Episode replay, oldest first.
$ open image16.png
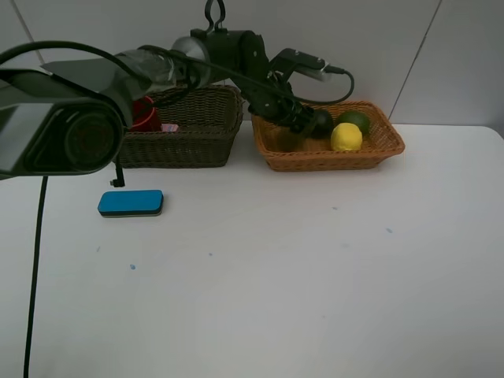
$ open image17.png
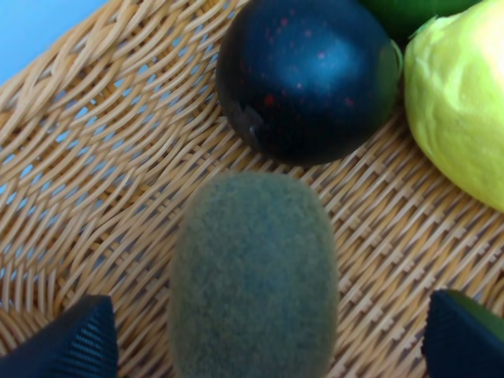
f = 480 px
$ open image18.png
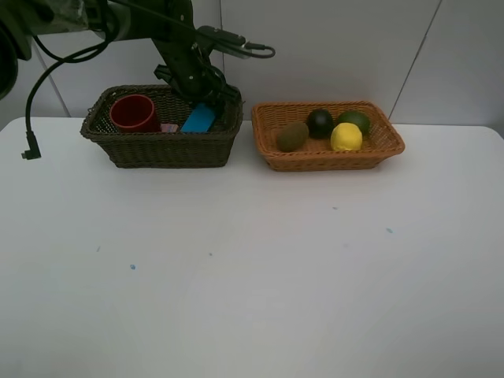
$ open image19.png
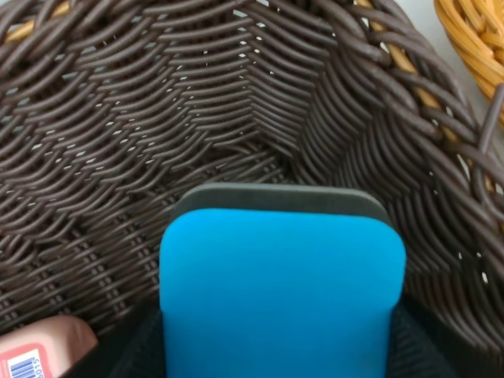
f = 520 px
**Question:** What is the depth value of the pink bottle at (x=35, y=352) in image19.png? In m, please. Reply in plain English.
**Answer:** The camera is 0.185 metres from the pink bottle at (x=35, y=352) in image19.png.

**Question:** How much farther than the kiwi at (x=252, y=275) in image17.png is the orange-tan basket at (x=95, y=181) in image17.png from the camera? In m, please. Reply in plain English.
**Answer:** 0.040 metres more distance.

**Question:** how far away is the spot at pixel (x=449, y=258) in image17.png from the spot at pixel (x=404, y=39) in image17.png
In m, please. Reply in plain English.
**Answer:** Just about 0.085 metres.

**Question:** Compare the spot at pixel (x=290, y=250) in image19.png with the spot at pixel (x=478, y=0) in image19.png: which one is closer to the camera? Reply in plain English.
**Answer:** the spot at pixel (x=290, y=250) in image19.png

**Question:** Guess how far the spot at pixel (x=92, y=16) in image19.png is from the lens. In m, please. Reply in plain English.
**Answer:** It's 0.138 metres away.

